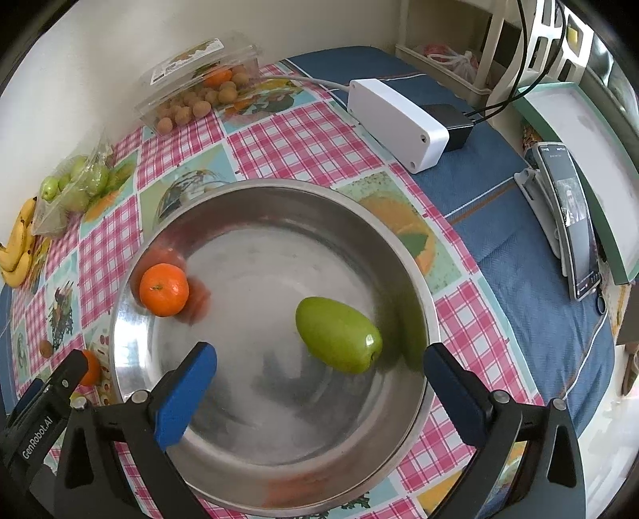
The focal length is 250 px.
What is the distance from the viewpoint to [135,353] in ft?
0.482

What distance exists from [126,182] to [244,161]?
6.84 inches

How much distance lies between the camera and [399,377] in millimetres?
136

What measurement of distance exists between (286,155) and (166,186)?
0.134m

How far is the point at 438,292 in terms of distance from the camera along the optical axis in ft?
0.532

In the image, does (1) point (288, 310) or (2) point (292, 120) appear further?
(2) point (292, 120)

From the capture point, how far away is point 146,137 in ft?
0.865

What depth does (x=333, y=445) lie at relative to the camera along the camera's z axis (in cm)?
13.3

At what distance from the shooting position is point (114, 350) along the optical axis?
0.437 ft

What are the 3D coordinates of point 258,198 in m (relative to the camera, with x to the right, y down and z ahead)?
(-0.044, -0.055, 0.170)

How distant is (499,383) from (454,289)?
85 mm

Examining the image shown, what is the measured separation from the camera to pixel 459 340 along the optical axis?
0.149 metres

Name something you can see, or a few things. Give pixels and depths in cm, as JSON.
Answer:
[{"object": "green mango", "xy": [337, 339], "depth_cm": 12.8}, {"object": "steel bowl", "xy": [407, 280], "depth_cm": 13.7}, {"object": "white box", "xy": [395, 123], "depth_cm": 18.0}]

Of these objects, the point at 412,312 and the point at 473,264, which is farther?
the point at 473,264

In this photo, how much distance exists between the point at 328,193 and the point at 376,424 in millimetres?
154

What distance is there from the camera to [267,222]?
0.594ft

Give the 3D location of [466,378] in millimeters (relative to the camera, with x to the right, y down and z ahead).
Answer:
(54, 38, 72)
